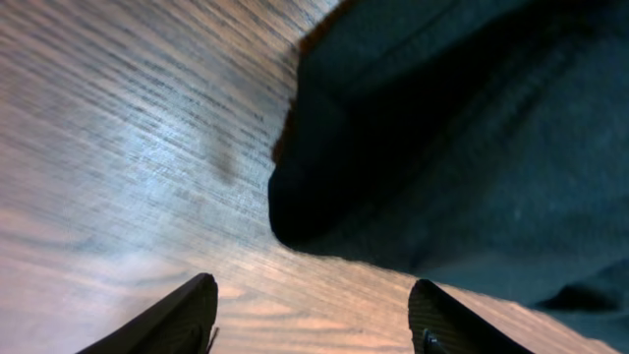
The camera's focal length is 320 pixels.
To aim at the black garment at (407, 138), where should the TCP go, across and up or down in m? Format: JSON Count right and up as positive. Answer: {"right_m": 0.029, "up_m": 0.040}
